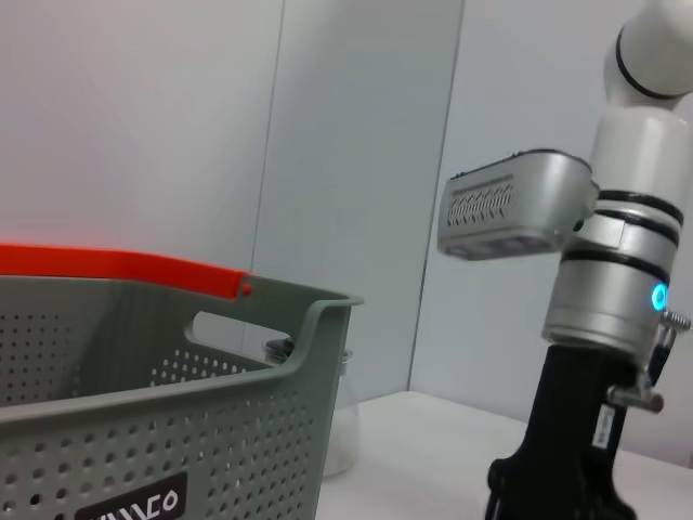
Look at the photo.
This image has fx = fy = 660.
| nearest pick (the point at (148,150), the point at (636,194)) | the point at (636,194) |
| the point at (631,241) vs the point at (331,78) closest | the point at (631,241) |
| the point at (169,104) z-depth | 59.7 cm |
| the point at (193,462) depth (from camera) | 31.3 cm |
| Euclidean distance the point at (193,462) to the point at (169,104) | 37.9 cm |
| the point at (508,410) observed depth | 96.2 cm |
| the point at (636,194) ↔ the point at (148,150) distance | 39.6 cm |
| distance from the point at (631,241) to the point at (331,78) | 47.4 cm |
